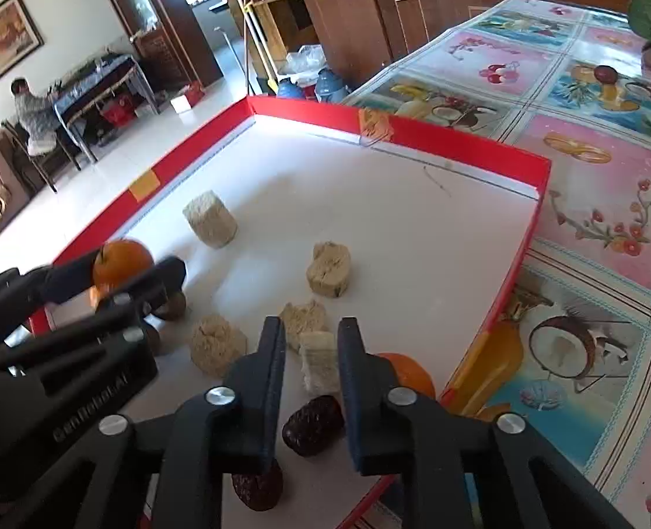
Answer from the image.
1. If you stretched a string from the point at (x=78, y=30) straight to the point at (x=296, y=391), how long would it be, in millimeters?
5088 mm
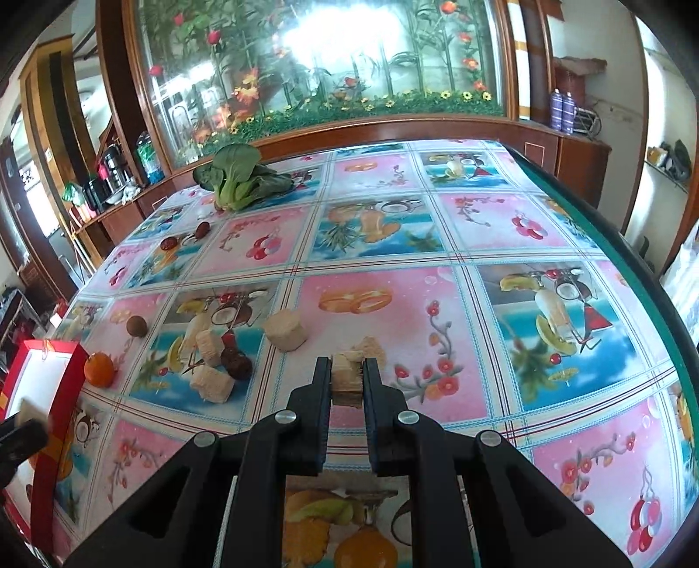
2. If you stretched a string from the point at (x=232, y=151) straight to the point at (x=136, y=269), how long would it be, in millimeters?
231 mm
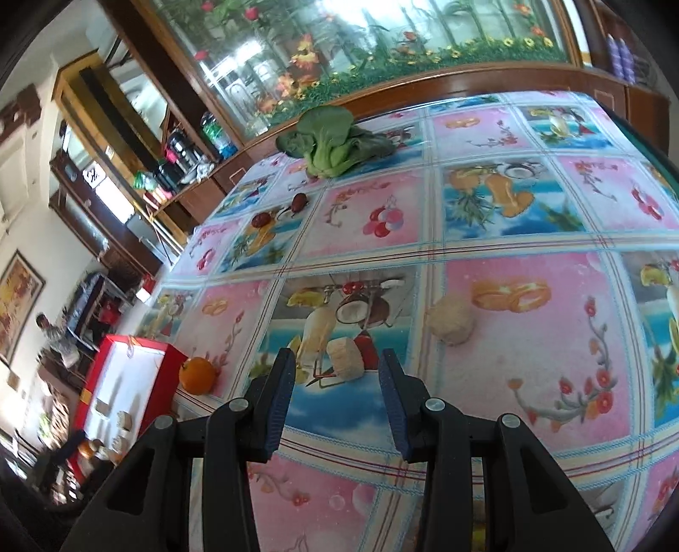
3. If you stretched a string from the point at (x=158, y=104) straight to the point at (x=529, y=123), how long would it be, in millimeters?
5427 mm
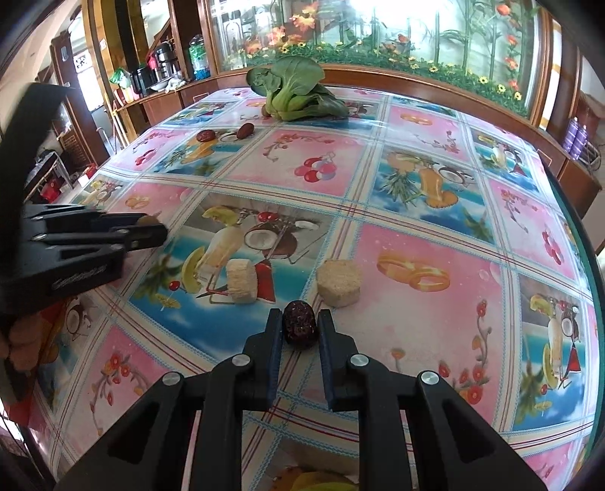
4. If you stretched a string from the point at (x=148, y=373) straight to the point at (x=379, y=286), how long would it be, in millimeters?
157 mm
